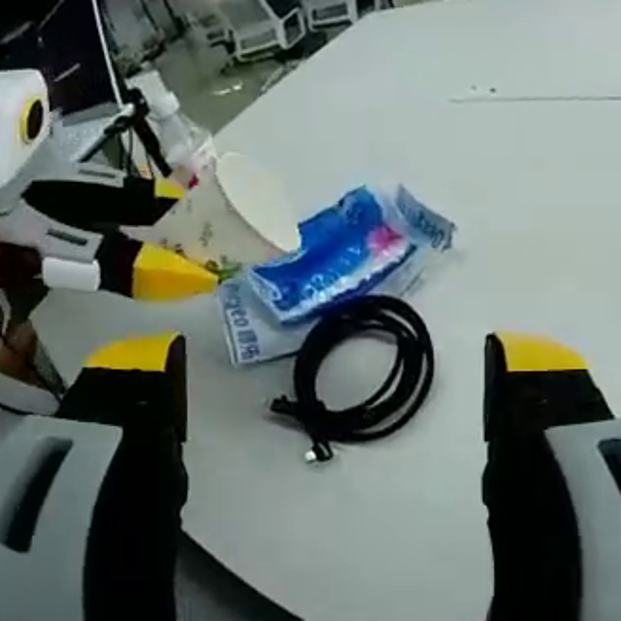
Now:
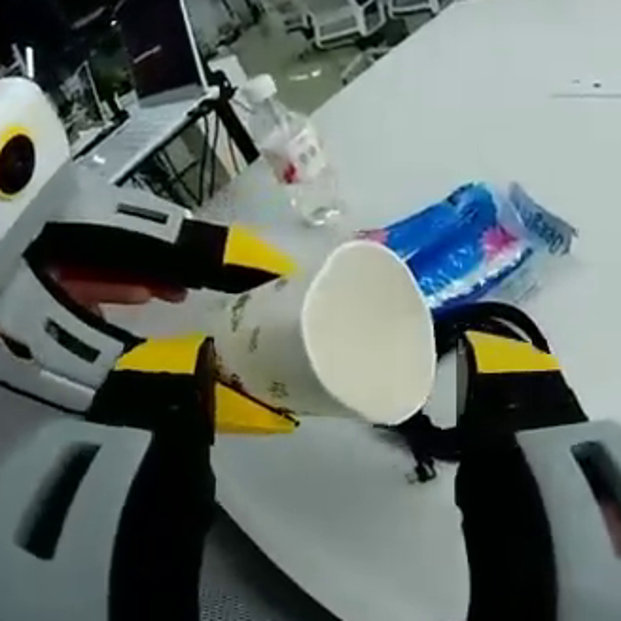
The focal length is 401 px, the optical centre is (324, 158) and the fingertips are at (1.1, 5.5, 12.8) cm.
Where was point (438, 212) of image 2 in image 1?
[328, 216]
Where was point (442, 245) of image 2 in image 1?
[331, 245]
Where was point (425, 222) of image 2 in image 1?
[316, 225]
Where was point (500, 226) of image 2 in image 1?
[386, 225]
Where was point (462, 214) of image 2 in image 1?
[348, 216]
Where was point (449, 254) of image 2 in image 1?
[338, 253]
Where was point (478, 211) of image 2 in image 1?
[362, 211]
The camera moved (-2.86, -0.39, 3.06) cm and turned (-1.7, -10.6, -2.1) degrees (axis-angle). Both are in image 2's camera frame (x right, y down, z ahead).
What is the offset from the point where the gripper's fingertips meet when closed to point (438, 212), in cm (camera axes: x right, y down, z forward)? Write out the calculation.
Same point in image 1: (328, 216)
Lens distortion: too large to triangulate
Depth ≈ 33.2 cm
Right of the camera ≈ 9.8 cm
Down from the camera ≈ 4.7 cm
Offset = (right, down, depth) − fingertips = (9.8, 4.7, 33.2) − (1.1, 5.5, 12.8) = (8.7, -0.8, 20.4) cm
Between the fingers? no
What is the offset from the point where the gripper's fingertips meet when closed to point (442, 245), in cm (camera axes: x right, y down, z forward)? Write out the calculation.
Same point in image 1: (331, 245)
Lens distortion: too large to triangulate
Depth ≈ 29.7 cm
Right of the camera ≈ 9.2 cm
Down from the camera ≈ 6.7 cm
Offset = (right, down, depth) − fingertips = (9.2, 6.7, 29.7) − (1.1, 5.5, 12.8) = (8.1, 1.2, 16.9) cm
Between the fingers? no
